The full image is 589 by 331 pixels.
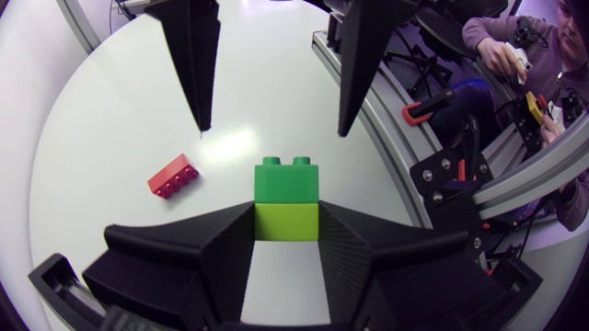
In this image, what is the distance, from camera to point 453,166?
0.672 feet

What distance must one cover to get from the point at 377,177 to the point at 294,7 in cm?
45.1

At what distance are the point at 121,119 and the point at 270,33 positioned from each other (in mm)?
345

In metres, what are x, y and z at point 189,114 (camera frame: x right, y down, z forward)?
(-0.150, -0.055, 0.300)

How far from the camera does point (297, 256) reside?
0.700 feet

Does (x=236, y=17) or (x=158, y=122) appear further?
(x=236, y=17)

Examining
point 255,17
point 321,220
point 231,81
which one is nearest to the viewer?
point 321,220

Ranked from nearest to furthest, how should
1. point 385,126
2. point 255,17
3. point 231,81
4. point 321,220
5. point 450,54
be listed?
point 321,220 → point 385,126 → point 231,81 → point 255,17 → point 450,54

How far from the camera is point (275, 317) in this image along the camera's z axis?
0.181 meters

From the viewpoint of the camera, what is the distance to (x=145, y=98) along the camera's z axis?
0.321 m

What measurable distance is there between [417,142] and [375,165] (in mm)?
66

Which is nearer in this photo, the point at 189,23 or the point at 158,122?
the point at 189,23

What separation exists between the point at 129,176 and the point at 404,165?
38.3 cm

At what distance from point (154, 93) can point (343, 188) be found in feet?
1.178

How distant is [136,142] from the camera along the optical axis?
11.04 inches

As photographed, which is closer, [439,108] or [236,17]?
[439,108]

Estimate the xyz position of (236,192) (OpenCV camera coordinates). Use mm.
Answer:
(-58, 53, 248)

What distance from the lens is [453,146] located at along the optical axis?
23.1 centimetres

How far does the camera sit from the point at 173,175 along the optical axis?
0.738ft

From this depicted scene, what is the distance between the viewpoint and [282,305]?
7.38 inches

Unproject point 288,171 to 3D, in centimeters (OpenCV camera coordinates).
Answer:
(0.2, 1.1, 10.7)

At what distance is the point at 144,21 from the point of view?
0.481 metres

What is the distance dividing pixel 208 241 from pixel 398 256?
4.5cm
